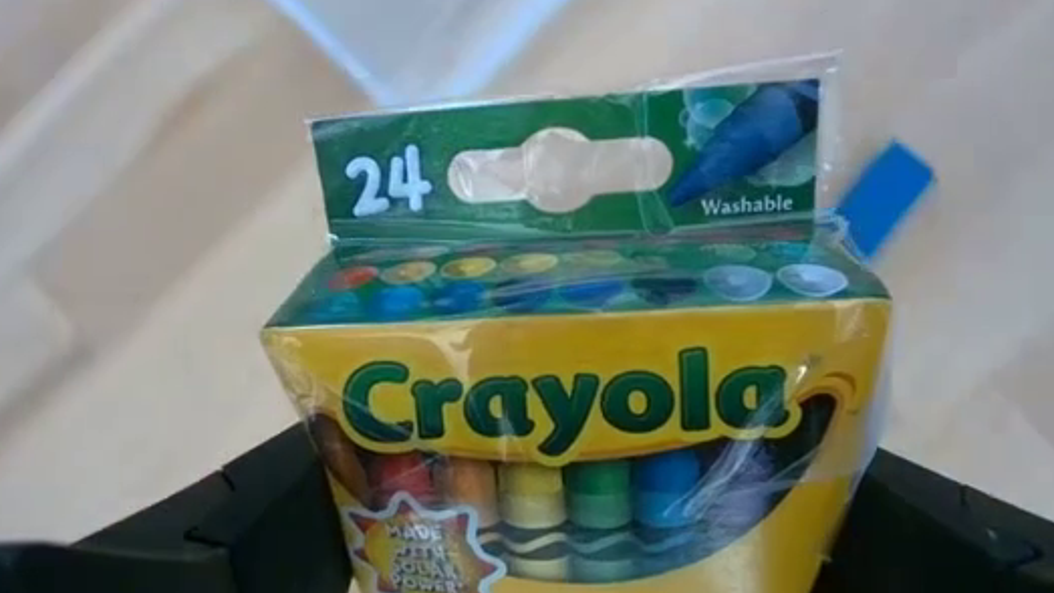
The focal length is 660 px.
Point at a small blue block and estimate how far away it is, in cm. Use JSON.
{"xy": [897, 178], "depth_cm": 24.0}
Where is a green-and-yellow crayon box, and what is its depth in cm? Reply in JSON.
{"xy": [579, 370], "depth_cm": 7.3}
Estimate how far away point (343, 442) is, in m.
0.079
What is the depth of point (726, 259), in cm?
8.1
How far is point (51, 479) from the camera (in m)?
0.262
